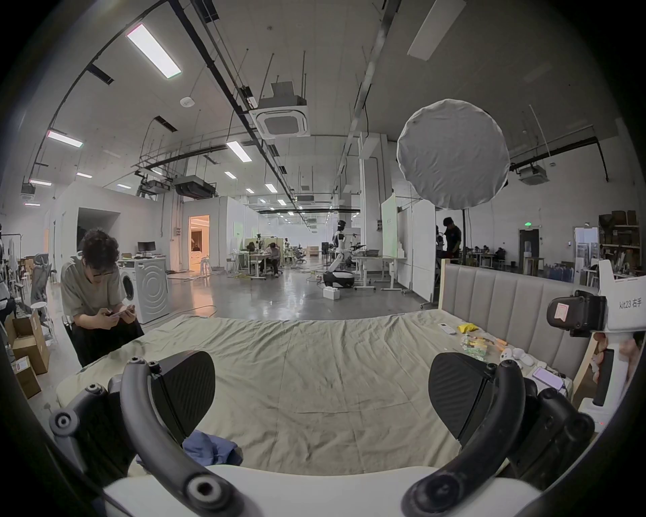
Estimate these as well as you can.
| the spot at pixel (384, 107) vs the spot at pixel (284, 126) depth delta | 1.3 m. |
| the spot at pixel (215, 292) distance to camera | 3.8 m. |
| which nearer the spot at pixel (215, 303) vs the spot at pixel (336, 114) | The spot at pixel (215, 303). |
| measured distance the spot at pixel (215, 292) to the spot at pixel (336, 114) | 6.1 m. |
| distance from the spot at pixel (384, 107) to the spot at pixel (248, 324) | 6.3 m. |
